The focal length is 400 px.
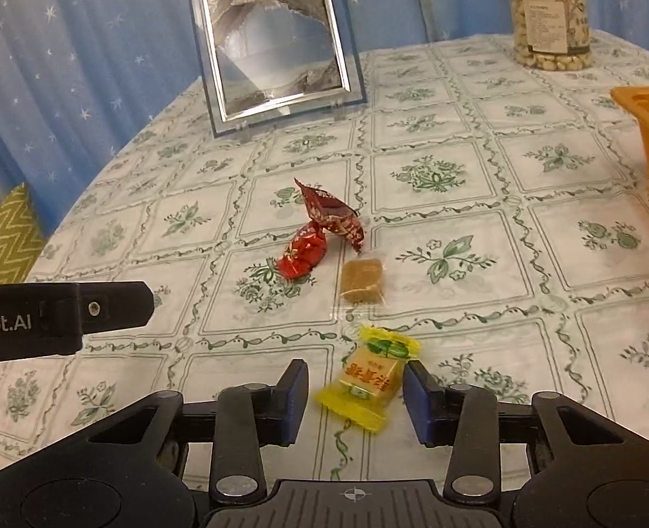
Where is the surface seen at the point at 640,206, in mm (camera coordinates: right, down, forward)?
(196, -38, 194)

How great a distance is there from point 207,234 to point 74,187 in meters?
0.887

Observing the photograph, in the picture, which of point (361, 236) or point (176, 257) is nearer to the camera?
point (361, 236)

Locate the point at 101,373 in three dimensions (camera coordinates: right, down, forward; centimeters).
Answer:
(-14.3, 6.8, 22.2)

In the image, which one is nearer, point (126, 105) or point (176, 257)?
point (176, 257)

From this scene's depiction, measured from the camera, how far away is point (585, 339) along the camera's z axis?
0.150m

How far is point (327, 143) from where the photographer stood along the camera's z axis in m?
0.350

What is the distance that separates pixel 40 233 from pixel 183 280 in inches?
29.59

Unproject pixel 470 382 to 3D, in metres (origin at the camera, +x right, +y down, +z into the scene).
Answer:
(0.060, 0.049, 0.155)

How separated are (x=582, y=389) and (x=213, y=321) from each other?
0.636 feet

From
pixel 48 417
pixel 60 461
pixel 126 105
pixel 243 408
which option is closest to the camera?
pixel 60 461

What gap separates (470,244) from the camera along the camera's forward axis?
0.705ft

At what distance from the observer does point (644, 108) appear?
0.179 metres

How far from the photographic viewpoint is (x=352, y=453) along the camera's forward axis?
14.8cm

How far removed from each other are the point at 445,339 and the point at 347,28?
1.079ft

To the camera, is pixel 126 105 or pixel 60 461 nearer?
pixel 60 461

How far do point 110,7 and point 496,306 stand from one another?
33.21 inches

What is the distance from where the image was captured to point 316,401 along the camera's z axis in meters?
0.171

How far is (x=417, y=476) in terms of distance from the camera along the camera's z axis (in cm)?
13.4

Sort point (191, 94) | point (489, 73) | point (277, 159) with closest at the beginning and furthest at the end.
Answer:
point (277, 159) → point (489, 73) → point (191, 94)

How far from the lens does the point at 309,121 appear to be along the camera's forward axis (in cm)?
39.7

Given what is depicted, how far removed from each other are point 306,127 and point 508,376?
31.3 centimetres

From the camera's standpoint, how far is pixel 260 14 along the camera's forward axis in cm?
36.7
